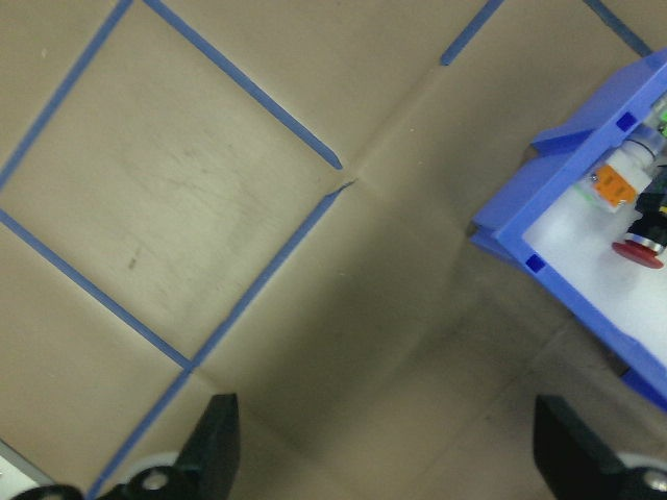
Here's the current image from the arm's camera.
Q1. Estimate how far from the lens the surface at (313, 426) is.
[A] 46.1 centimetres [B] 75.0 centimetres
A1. [A] 46.1 centimetres

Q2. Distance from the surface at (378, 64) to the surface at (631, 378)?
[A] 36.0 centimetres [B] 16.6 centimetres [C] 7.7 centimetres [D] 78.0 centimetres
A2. [A] 36.0 centimetres

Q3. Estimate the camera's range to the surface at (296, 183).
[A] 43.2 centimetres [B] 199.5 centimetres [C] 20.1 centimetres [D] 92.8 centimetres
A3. [A] 43.2 centimetres

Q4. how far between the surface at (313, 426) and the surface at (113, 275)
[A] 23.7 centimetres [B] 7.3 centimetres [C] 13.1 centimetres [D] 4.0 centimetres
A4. [A] 23.7 centimetres

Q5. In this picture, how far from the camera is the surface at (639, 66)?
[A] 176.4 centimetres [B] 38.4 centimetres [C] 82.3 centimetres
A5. [B] 38.4 centimetres

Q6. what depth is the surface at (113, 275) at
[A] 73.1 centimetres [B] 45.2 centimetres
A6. [B] 45.2 centimetres

